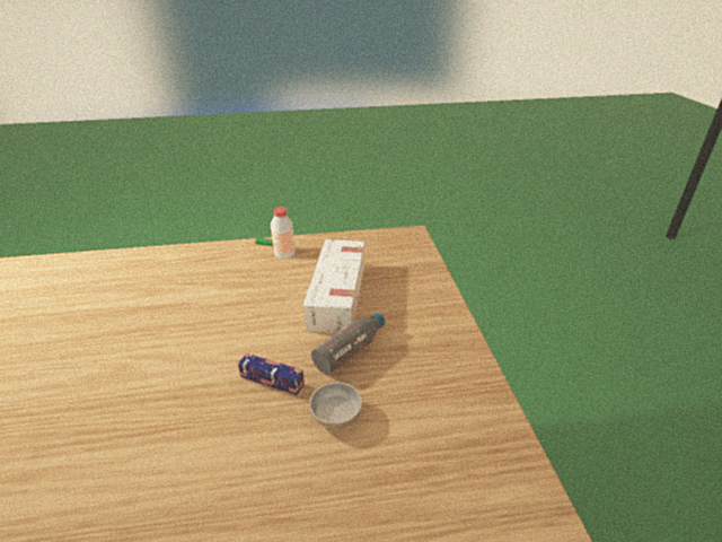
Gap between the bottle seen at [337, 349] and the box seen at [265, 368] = 0.040 m
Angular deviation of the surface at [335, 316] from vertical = 0 deg
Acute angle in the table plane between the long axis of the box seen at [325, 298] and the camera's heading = 6 deg
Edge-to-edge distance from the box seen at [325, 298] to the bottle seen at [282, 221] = 0.096 m
